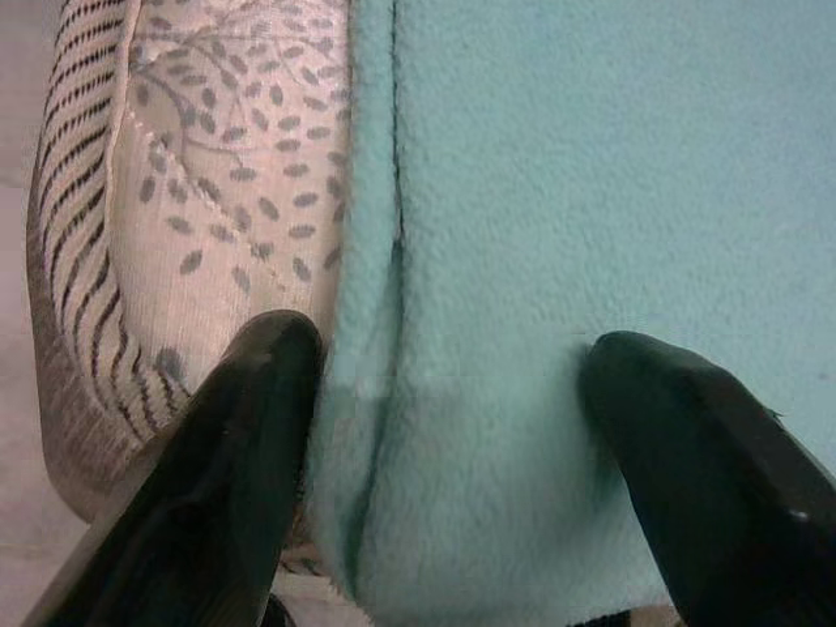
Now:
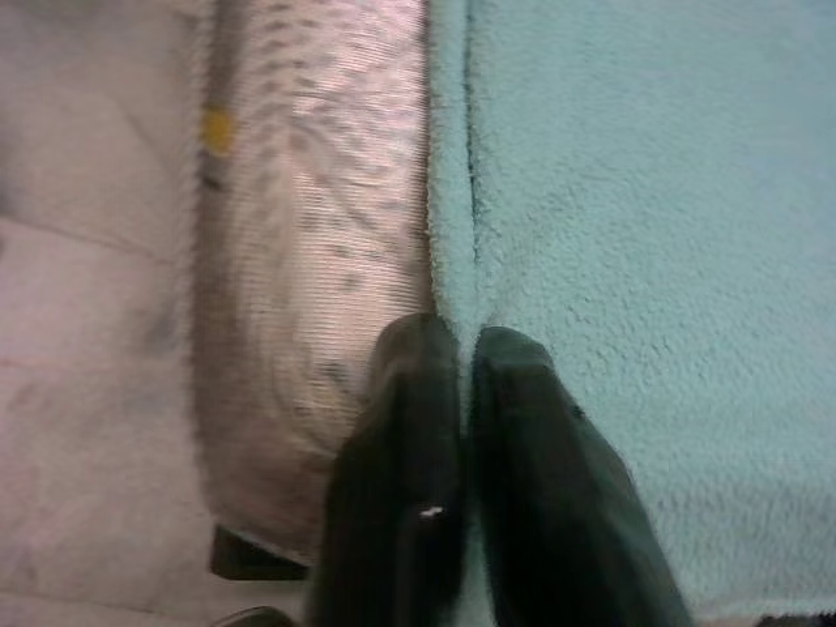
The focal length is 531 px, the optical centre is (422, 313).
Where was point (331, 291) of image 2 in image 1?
moved
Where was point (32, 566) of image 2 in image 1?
out of view
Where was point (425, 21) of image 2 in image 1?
out of view
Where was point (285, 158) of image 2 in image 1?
moved
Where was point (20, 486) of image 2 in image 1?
out of view
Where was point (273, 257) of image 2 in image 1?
moved
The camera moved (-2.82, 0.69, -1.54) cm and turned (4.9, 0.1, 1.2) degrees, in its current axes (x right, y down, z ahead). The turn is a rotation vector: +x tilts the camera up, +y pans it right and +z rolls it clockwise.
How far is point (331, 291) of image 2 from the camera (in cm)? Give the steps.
In image 1: it moved, so can't triangulate
Depth ~ 9.4 cm
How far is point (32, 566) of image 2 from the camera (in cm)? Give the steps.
In image 1: out of view, so can't triangulate
Depth ~ 42.8 cm
